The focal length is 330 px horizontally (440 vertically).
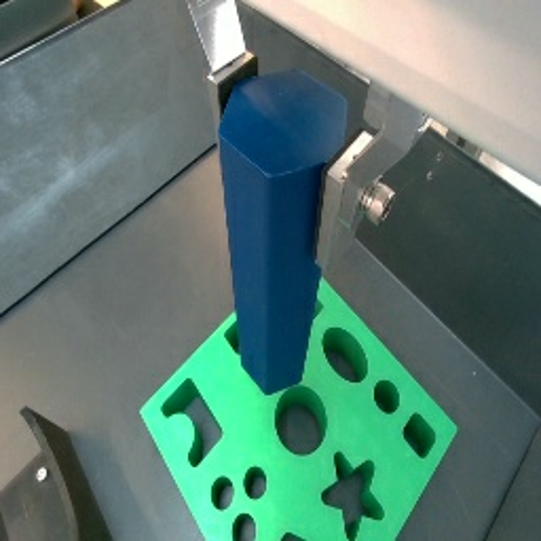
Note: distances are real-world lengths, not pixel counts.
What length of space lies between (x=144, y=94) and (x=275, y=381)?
1.500ft

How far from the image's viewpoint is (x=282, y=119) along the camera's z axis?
12.7 cm

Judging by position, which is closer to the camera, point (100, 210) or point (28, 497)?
point (28, 497)

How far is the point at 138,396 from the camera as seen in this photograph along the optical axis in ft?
1.31

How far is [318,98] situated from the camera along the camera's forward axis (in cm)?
13.3

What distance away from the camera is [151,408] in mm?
345

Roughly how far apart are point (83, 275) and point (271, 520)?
14.25 inches

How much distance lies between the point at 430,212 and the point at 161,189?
15.71 inches

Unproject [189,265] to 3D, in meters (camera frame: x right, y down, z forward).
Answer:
(-0.109, -0.005, 0.477)

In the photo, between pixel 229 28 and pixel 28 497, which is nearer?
pixel 229 28

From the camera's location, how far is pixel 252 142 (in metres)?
0.12

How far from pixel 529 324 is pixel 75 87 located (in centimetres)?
62.5

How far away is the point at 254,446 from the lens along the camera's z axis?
32.6cm

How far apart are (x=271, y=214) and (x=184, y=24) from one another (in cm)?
54.3

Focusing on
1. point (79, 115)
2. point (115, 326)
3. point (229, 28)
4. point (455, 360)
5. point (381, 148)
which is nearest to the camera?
point (381, 148)

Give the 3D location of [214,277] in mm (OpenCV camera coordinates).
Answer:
(-71, 8, 468)

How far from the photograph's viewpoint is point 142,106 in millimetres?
529

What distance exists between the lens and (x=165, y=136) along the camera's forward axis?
545 millimetres

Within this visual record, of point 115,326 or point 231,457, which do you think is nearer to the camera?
point 231,457

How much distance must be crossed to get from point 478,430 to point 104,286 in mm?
495

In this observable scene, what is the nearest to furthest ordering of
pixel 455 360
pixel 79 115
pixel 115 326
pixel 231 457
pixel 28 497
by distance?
1. pixel 231 457
2. pixel 28 497
3. pixel 455 360
4. pixel 115 326
5. pixel 79 115

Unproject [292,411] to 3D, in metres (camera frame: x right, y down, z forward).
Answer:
(0.033, 0.123, 0.385)

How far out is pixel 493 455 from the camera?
36.1cm
